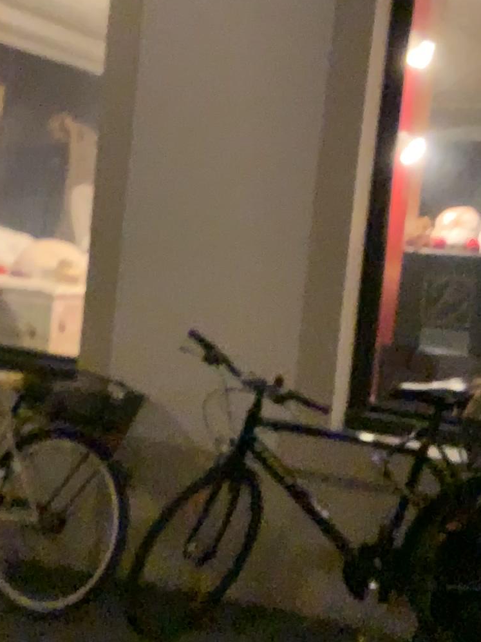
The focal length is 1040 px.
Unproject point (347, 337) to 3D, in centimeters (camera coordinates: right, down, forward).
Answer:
(39, 6, 386)

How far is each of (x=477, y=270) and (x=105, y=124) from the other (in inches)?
63.6

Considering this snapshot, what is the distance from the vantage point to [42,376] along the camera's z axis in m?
4.43

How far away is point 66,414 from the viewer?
4121 mm

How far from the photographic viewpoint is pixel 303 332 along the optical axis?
4.01 metres

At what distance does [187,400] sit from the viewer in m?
4.18

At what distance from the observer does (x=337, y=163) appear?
3909 millimetres

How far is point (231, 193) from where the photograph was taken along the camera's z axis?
4111 mm

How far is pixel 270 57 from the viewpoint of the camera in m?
4.03

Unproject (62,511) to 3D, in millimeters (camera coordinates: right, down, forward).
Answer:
(-762, 815, 4396)

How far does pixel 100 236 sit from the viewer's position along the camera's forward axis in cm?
433

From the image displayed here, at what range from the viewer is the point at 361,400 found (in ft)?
12.5

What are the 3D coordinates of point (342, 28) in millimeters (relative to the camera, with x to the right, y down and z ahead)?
(379, -1093, 3898)
